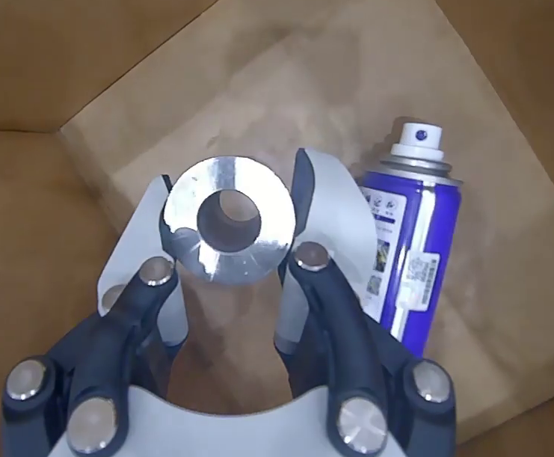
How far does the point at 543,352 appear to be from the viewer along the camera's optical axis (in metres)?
0.219

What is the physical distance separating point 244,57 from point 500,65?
13.0cm

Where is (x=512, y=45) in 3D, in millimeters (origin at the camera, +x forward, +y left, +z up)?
(147, -101, 76)

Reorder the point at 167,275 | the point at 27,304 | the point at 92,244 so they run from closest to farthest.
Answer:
the point at 167,275
the point at 27,304
the point at 92,244

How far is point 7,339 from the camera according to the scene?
0.429 feet

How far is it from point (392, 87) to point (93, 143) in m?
0.180

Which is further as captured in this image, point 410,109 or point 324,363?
point 410,109

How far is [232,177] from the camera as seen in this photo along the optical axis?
9.9 centimetres

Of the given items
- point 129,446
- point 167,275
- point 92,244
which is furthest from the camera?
point 92,244

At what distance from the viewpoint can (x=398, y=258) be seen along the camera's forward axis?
0.171 metres

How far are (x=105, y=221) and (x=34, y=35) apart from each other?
0.374 ft

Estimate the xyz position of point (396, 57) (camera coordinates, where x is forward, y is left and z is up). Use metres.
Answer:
(0.186, -0.065, 0.089)

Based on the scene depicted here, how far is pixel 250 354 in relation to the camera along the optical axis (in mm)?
232

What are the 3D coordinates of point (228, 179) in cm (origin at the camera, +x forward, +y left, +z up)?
(9.9, 1.4, 1.3)

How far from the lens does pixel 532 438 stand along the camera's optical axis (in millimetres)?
213

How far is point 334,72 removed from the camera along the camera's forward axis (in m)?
0.192

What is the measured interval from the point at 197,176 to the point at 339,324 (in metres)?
0.052

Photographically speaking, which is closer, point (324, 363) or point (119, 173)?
point (324, 363)

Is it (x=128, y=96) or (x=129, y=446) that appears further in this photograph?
(x=128, y=96)

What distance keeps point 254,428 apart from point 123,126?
0.192 meters

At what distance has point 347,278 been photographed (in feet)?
0.317

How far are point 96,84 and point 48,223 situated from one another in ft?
0.267

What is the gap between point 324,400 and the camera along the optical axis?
0.069 meters
